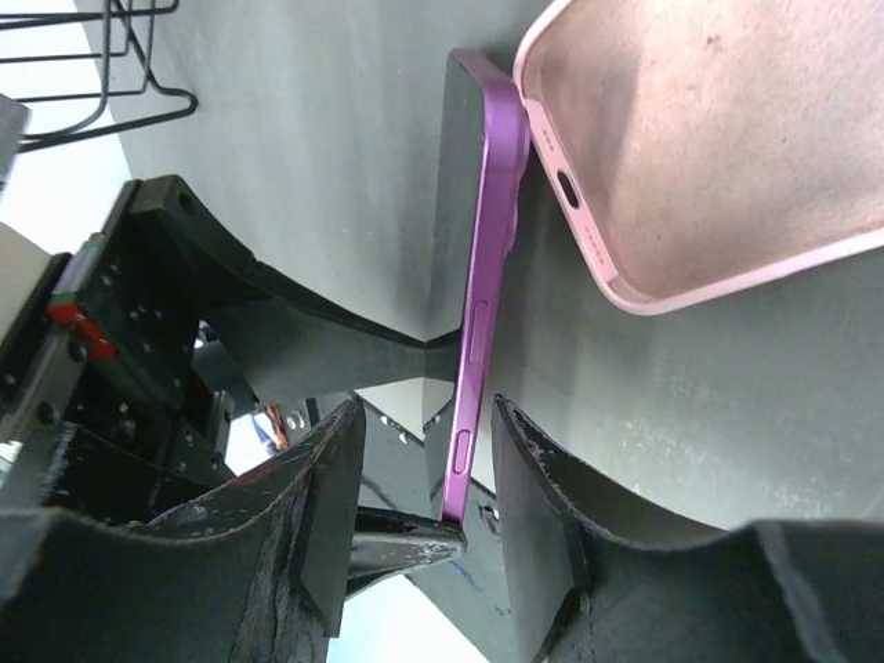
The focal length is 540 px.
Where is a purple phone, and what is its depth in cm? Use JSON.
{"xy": [486, 138], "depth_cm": 11.6}
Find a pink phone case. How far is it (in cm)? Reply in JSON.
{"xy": [710, 130], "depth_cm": 11.4}
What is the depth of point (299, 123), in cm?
25.0
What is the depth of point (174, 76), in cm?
35.1
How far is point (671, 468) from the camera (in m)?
0.157
